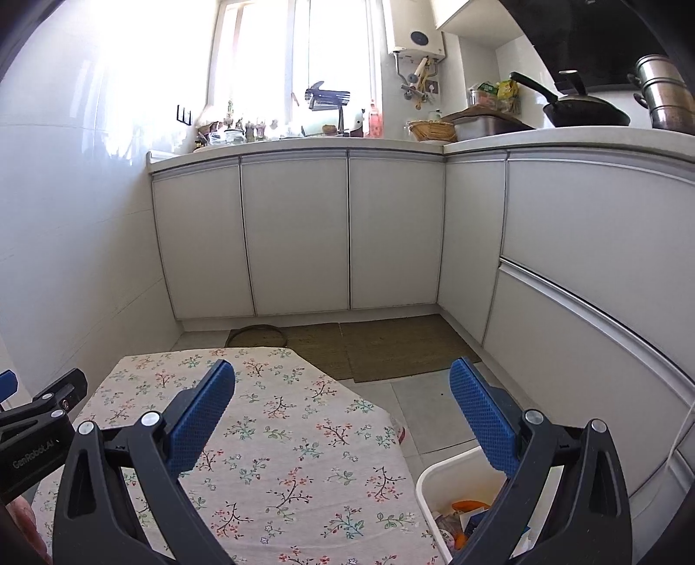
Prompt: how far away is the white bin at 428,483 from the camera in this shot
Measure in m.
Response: About 0.275 metres from the camera.

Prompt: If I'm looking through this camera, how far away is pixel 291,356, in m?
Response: I'd estimate 0.543 metres.

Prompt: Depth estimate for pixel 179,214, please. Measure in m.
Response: I'd estimate 0.891 metres.

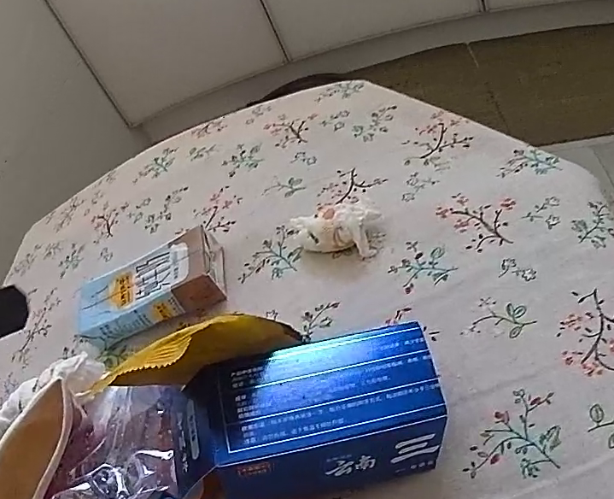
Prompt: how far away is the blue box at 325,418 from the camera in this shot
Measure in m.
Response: About 0.219 metres from the camera.

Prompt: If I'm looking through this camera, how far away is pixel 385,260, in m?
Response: I'd estimate 0.343 metres.

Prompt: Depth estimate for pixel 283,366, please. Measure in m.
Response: I'd estimate 0.241 metres.

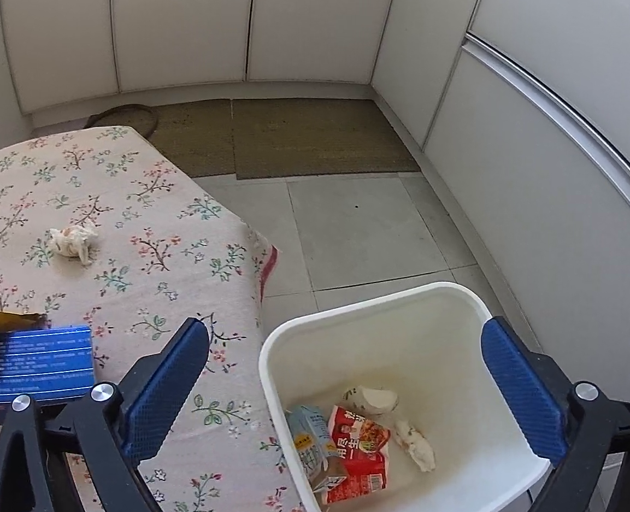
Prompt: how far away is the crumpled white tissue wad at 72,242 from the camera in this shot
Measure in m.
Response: About 0.268 metres from the camera.

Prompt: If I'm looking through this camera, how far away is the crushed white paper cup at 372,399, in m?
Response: I'd estimate 0.418 metres.

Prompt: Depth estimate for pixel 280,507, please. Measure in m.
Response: I'd estimate 0.187 metres.

